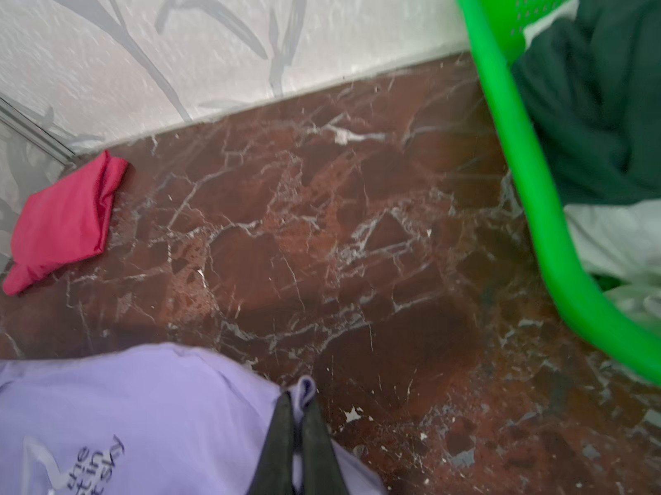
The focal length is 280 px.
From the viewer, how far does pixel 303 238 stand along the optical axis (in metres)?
0.31

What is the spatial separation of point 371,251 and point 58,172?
2.692 feet

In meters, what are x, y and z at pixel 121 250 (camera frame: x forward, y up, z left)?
(0.392, -0.004, 0.323)

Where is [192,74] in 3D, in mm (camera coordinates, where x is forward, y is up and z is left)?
(457, 280, 240)

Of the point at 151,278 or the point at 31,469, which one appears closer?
the point at 31,469

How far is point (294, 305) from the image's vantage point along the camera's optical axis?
28.1 centimetres

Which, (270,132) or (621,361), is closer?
(621,361)

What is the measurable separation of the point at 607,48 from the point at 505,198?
110mm

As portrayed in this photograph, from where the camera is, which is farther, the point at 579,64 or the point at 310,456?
the point at 579,64

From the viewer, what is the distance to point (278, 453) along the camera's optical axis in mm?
66

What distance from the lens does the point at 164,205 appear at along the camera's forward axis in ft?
1.34

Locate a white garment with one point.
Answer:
[637,244]

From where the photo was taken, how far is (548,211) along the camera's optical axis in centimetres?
16.1

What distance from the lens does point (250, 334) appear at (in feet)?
0.92

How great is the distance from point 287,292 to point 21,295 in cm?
50.4

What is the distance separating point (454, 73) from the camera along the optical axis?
359 millimetres

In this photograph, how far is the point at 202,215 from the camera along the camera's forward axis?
14.80 inches

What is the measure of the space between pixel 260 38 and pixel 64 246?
17.23 inches
